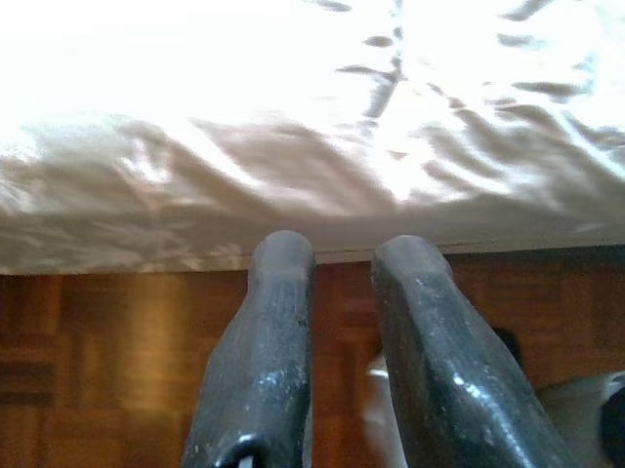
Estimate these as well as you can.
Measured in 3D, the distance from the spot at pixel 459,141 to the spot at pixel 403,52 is 7.5 centimetres.
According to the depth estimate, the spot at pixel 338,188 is 27.9 centimetres from the camera.
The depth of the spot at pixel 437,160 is 27.5 centimetres.
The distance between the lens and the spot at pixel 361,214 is 28.5 centimetres.
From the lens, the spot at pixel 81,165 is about 27.1 centimetres away.
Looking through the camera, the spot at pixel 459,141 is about 27.3 centimetres away.
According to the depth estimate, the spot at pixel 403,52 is 27.5 centimetres from the camera.
